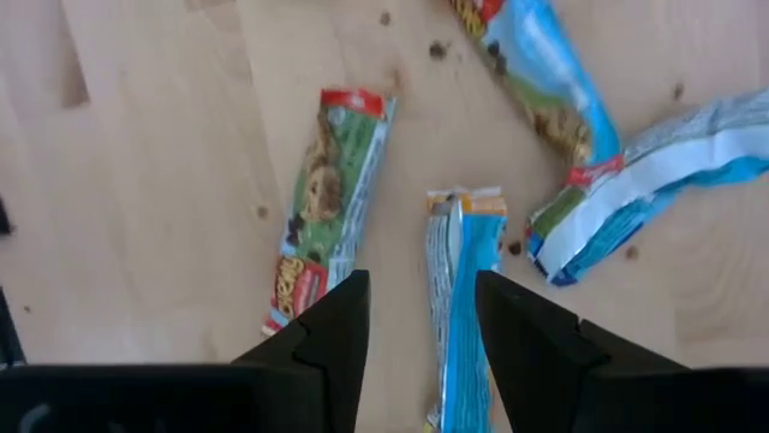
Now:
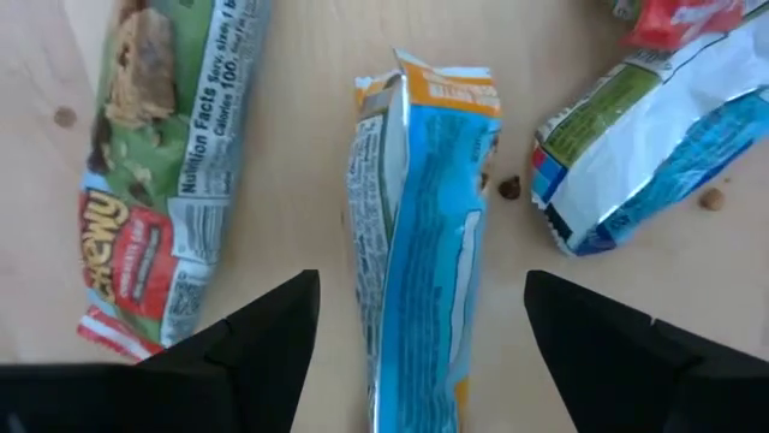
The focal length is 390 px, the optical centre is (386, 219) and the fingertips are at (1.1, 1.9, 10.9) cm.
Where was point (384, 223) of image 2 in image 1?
[449, 271]
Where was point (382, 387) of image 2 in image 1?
[449, 365]
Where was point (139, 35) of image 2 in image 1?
[325, 179]
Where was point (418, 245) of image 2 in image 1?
[467, 283]
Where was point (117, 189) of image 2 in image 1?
[301, 254]
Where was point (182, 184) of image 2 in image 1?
[335, 251]
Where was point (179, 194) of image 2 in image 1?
[334, 256]
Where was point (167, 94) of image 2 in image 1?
[336, 206]
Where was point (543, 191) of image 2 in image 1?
[533, 251]
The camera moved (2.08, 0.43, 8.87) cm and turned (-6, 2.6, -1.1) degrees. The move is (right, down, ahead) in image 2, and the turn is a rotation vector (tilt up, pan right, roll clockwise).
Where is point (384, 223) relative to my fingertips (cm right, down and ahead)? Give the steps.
In image 1: (449, 271)
Lens distortion: small
Corrected for the turn = (449, 271) rotated by (6, -2.6, 1.1) degrees = (430, 231)
Shift in x = 430 - 384 = 46 px
Pixels from centre = 430 - 386 = 44 px
Depth = (focal length * move right - pixels from centre * move ahead) / shift = (390 * 2.08 - 44 * 8.87) / 46 = (811.2 - 390.28) / 46 = 420.92 / 46 = 9.2 cm
Right of the camera = (x - centre x) * depth / focal length = (384 - 386) * 9.2 / 390 = 0.0 cm
Down from the camera = (y - centre y) * depth / focal length = (223 - 219) * 9.2 / 390 = 0.1 cm
Offset = (right, down, depth) - fingertips = (0.0, 0.1, 9.2) - (1.1, 1.9, 10.9) = (-1.1, -1.8, -1.7) cm
Between the fingers? no
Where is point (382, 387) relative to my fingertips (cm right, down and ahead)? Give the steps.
In image 1: (449, 365)
Lens distortion: small
Corrected for the turn = (449, 365) rotated by (6, -2.6, 1.1) degrees = (427, 320)
Shift in y = 320 - 387 = -67 px
Pixels from centre = 320 - 219 = 101 px
Depth = (focal length * move down - pixels from centre * move ahead) / shift = (390 * 0.43 - 101 * 8.87) / (-67) = (167.7 - 895.87) / (-67) = -728.17 / (-67) = 10.9 cm
Right of the camera = (x - centre x) * depth / focal length = (382 - 386) * 10.9 / 390 = -0.1 cm
Down from the camera = (y - centre y) * depth / focal length = (387 - 219) * 10.9 / 390 = 4.7 cm
Offset = (right, down, depth) - fingertips = (-0.1, 4.7, 10.9) - (1.1, 1.9, 10.9) = (-1.2, 2.8, 0.0) cm
Between the fingers? no
